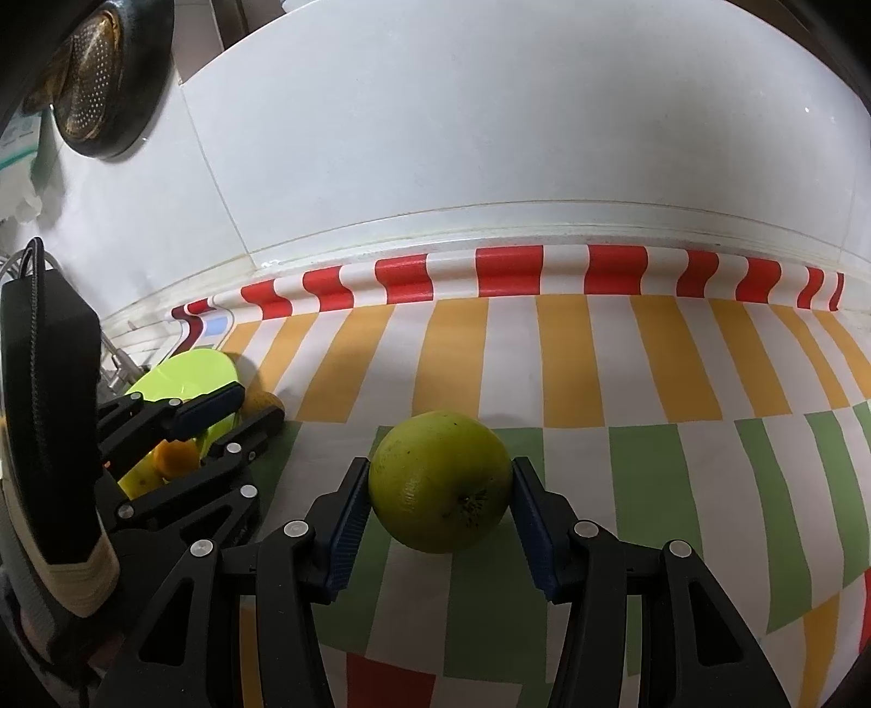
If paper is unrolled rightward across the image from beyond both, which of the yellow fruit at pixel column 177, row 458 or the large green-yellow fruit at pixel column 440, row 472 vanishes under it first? the yellow fruit
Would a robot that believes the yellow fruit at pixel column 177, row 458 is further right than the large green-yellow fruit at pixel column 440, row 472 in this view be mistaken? yes
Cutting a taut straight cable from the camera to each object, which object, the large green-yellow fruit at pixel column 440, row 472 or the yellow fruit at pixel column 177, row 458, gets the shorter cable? the large green-yellow fruit
